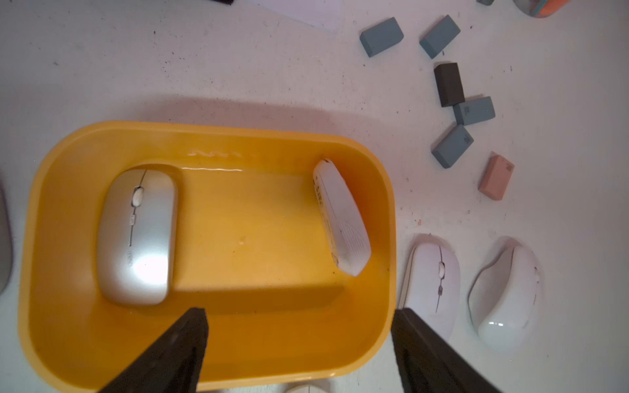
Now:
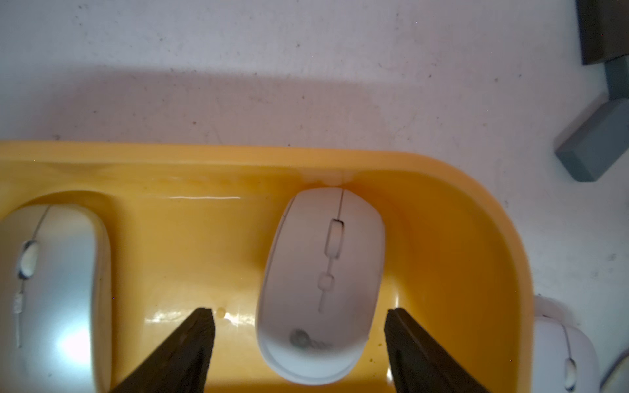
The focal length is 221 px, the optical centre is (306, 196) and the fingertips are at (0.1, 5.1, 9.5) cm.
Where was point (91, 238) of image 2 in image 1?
[172, 190]
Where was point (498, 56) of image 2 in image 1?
[398, 100]
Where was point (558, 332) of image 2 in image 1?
[436, 248]
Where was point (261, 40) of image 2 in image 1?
[269, 85]
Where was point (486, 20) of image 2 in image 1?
[390, 81]
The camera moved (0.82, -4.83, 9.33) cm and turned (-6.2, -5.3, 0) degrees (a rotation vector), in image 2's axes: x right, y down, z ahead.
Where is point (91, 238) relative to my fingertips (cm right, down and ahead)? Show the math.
Match in image 1: (172, 190)
Lens distortion: small
With the camera's turn undone = (172, 190) rotated by (6.2, 5.3, 0) degrees = (198, 167)
Disparity in x = 198 - 91 = 107 px
Pixels from centre = 198 - 306 = -108 px
Depth = (focal length · move right - pixels from centre · move ahead) / disparity = (221 · 0.82 - (-108) · 9.33) / 107 = (181.22 - (-1007.64)) / 107 = 1188.86 / 107 = 11.1 cm
Right of the camera = (x - centre x) · depth / focal length = (91 - 306) · 11.1 / 221 = -10.8 cm
Down from the camera = (y - centre y) · depth / focal length = (238 - 196) · 11.1 / 221 = 2.1 cm
Offset = (right, down, depth) - fingertips = (-10.8, 2.1, 11.1) - (0.1, 5.1, 9.5) = (-10.9, -3.0, 1.6) cm
Would the fingertips close on that exact spot? no
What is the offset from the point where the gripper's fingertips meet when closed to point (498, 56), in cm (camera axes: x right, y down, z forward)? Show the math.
Match in image 1: (398, 100)
Lens distortion: small
With the camera's turn undone = (398, 100) rotated by (6.2, 5.3, 0) degrees = (429, 65)
Disparity in x = 429 - 498 = -69 px
Pixels from centre = 429 - 306 = 123 px
Depth = (focal length · move right - pixels from centre · move ahead) / disparity = (221 · 0.82 - 123 · 9.33) / (-69) = (181.22 - 1147.59) / (-69) = -966.37 / (-69) = 14.0 cm
Right of the camera ≈ 12.3 cm
Down from the camera ≈ -8.3 cm
Offset = (right, down, depth) - fingertips = (12.3, -8.3, 14.0) - (0.1, 5.1, 9.5) = (12.2, -13.4, 4.5) cm
Would the fingertips close on that exact spot? no
